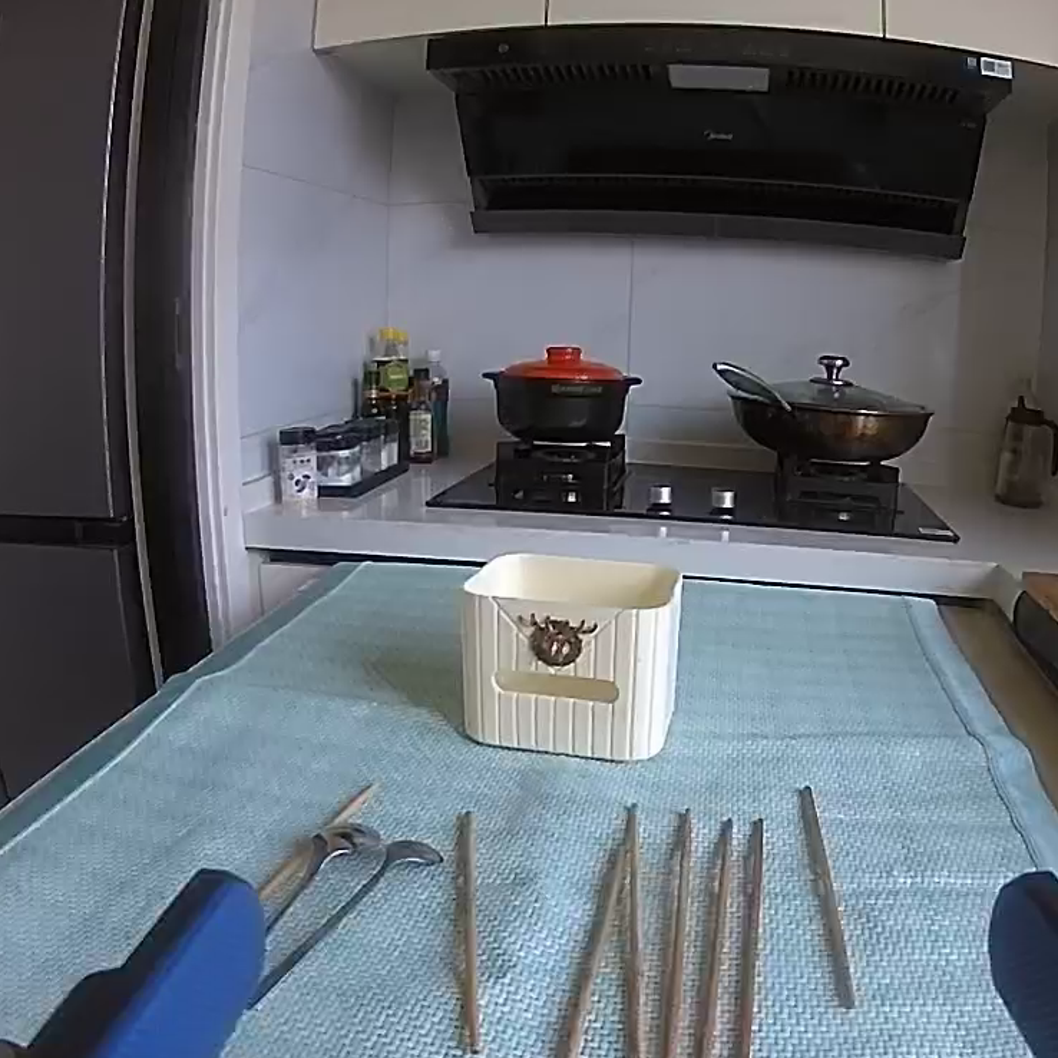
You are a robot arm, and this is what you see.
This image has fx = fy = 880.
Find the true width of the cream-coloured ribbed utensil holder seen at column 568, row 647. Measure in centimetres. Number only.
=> 16.6
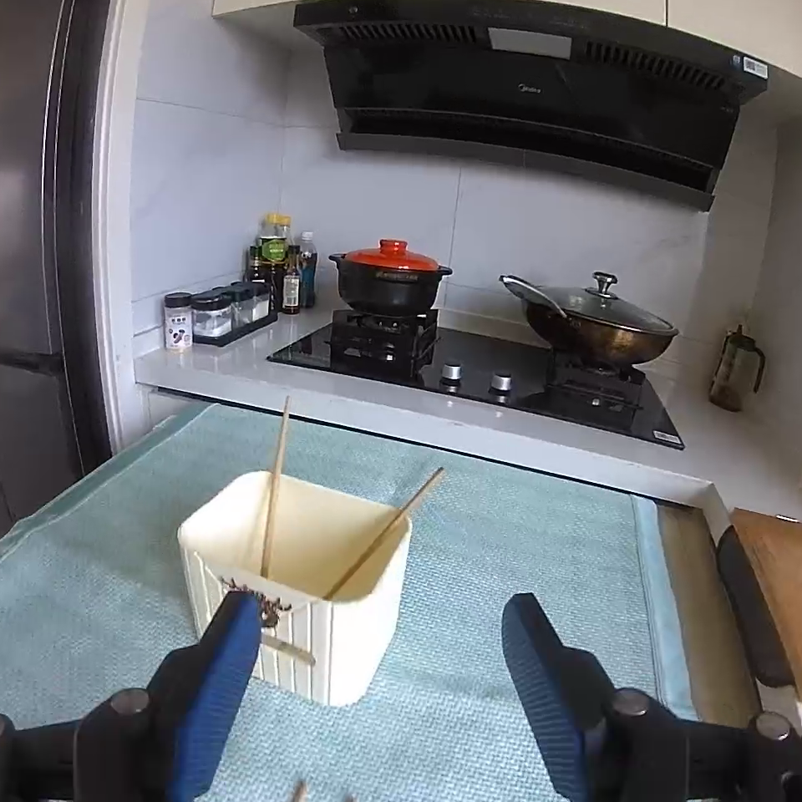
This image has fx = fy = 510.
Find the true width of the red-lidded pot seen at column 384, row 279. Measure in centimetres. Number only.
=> 21.7
